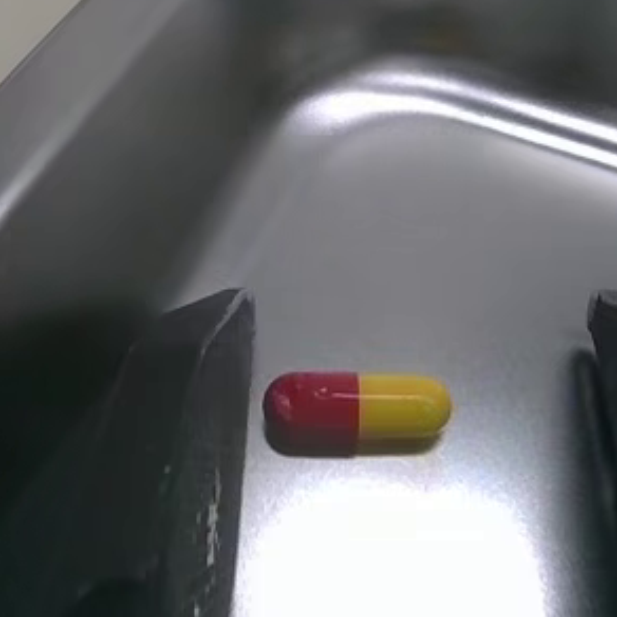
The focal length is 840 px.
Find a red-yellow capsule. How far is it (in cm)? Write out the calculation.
Position in the image: (328, 410)
Endpoints: (265, 413), (449, 413)
Size in pixels = 449 − 265 = 184 px
Physical size ≈ 2.0 cm
Distance = focal length × physical size ÷ size in pixels = 840 × 2.0 ÷ 184 = 9.1 cm
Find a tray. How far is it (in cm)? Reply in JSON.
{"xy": [417, 108], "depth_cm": 12.6}
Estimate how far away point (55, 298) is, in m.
0.088
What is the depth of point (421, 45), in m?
0.127
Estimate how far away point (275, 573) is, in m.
0.086
